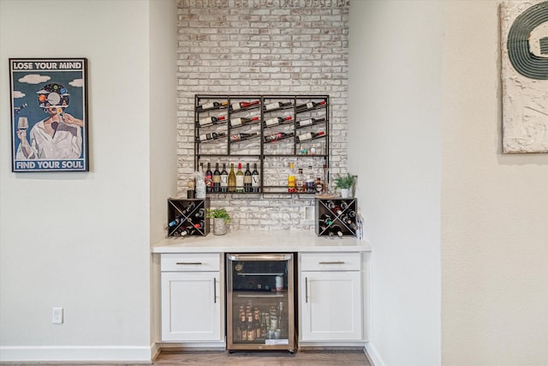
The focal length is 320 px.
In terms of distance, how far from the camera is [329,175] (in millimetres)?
3201

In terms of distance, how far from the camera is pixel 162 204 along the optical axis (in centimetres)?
276

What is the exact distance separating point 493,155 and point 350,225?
1.56 m

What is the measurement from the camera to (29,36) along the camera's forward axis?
2.43 metres

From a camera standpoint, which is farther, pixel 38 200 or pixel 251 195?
pixel 251 195

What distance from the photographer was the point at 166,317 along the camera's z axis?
2.53m

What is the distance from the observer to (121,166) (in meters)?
2.46

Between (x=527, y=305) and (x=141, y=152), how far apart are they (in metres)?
2.53

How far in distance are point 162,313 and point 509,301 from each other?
2284 mm

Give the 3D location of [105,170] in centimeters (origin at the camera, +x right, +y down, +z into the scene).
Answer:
(-129, -10, 246)

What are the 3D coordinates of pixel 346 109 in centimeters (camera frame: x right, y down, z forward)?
(72, -73, 319)

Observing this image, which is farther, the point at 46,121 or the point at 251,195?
the point at 251,195

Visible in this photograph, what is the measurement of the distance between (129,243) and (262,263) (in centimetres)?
103

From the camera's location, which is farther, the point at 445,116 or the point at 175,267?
the point at 175,267

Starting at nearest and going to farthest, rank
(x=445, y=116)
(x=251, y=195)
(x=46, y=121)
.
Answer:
1. (x=445, y=116)
2. (x=46, y=121)
3. (x=251, y=195)

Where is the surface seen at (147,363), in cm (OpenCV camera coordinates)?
(-96, 137, 246)

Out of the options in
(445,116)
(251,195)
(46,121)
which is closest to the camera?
(445,116)

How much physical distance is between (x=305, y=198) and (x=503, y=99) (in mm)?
2005

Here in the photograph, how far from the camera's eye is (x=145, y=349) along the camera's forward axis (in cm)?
246

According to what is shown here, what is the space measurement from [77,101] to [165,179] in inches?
35.0

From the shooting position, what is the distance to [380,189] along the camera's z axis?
7.43 feet

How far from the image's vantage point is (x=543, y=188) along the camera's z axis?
4.85 ft

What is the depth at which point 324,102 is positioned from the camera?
10.4 feet
